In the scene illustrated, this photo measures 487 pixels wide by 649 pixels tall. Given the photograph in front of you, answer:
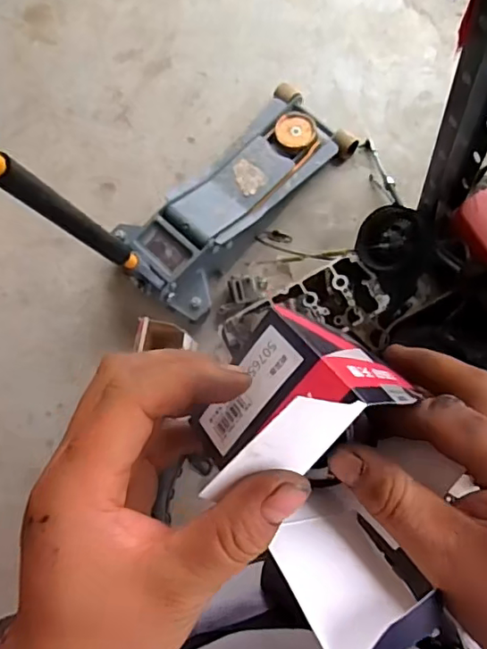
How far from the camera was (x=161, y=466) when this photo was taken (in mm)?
256

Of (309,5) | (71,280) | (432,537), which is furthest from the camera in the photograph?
(309,5)

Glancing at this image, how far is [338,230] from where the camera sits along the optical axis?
147.5 centimetres

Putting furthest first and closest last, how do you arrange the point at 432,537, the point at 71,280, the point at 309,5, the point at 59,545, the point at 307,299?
1. the point at 309,5
2. the point at 71,280
3. the point at 307,299
4. the point at 432,537
5. the point at 59,545

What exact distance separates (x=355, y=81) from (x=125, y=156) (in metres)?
0.663

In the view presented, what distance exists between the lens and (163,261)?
136.4 cm

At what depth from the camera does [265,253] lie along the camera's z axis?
145.6cm

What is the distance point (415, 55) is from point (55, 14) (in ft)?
3.428

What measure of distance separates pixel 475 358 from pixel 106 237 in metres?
0.805

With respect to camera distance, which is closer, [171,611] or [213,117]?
[171,611]

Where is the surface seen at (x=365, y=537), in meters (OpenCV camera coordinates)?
(0.056, 0.098, 0.242)

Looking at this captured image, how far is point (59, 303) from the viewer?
1.544 metres

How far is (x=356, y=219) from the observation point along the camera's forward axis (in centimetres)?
146.6

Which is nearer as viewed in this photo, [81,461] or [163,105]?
[81,461]

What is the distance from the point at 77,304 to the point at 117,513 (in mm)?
1407

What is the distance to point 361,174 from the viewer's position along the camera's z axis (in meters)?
1.495

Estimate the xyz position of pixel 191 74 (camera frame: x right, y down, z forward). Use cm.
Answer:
(-13.9, -68.5, 165.5)

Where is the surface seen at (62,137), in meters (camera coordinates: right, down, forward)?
(-0.504, -0.518, 1.677)

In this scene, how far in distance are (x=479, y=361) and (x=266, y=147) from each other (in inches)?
30.07

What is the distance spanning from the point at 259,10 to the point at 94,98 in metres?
0.533

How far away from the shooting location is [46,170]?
1.650m

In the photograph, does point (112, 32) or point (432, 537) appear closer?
point (432, 537)

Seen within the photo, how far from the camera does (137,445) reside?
0.195 metres
